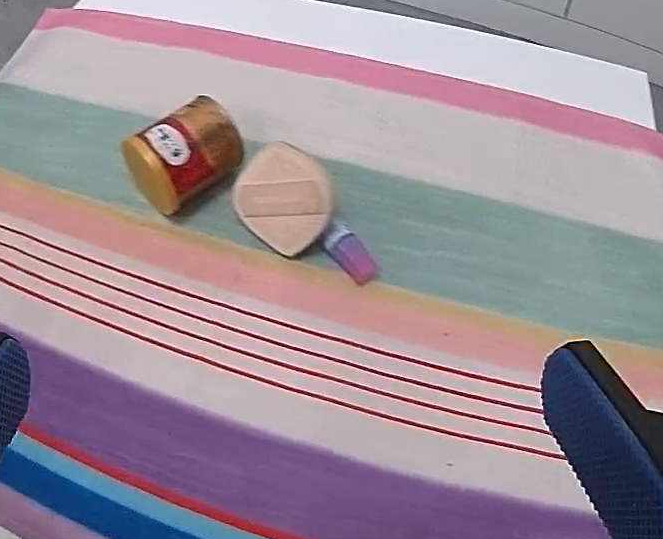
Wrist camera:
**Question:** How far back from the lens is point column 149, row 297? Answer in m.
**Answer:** Approximately 0.366 meters.

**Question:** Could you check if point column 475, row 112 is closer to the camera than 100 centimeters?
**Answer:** Yes.

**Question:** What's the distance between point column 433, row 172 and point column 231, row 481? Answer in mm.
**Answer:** Approximately 245 millimeters.

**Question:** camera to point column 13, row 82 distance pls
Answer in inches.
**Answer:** Approximately 18.2 inches.

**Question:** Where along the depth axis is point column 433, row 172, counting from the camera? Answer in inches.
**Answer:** Approximately 16.7 inches.

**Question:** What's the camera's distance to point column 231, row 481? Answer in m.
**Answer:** Approximately 0.312 meters.

